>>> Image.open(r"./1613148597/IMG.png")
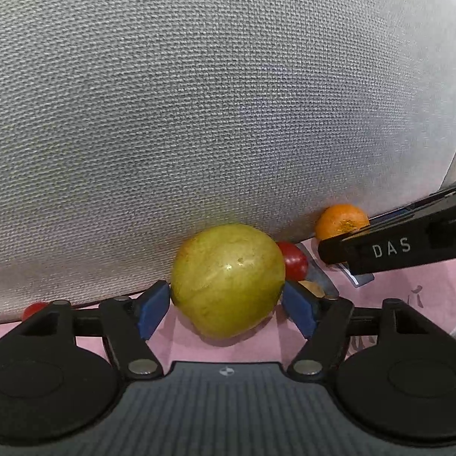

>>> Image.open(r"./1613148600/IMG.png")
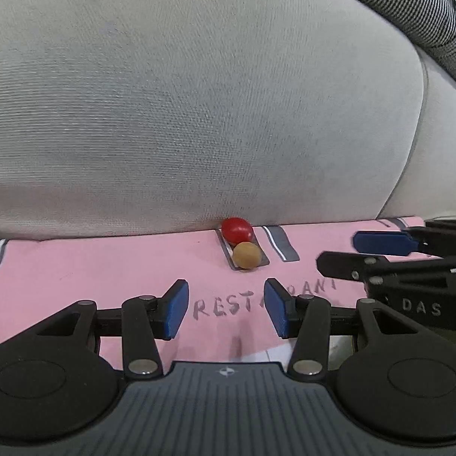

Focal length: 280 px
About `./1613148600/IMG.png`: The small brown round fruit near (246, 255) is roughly 3.0 centimetres across.
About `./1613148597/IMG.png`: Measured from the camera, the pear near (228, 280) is 14.2 centimetres away.
